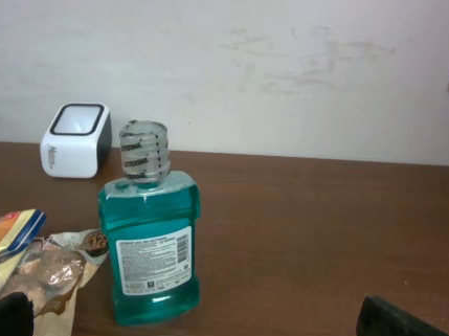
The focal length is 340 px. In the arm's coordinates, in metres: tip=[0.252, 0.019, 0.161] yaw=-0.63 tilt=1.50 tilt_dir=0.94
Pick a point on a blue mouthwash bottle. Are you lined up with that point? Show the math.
Blue mouthwash bottle: at (149, 200)
Where the gripper would land if lowered straight down: below the picture
Offset right in the picture ≈ -0.032 m
Offset up in the picture ≈ 0.137 m
Picture right, in the arm's axes = (cos(yaw), sin(yaw)) = (cos(-0.63), sin(-0.63)) = (0.808, -0.589)
Picture up, in the arm's axes = (-sin(yaw), cos(yaw)) = (0.589, 0.808)
Move = offset right × picture right + offset up × picture up = -0.032 × (0.808, -0.589) + 0.137 × (0.589, 0.808) = (0.055, 0.130) m
Target = tip + move = (0.252, 0.019) + (0.055, 0.130) = (0.307, 0.149) m
Distance to move = √(0.055² + 0.130²) = 0.141 m
Lined up (within 0.02 m)? 0.141 ≥ 0.02, so no
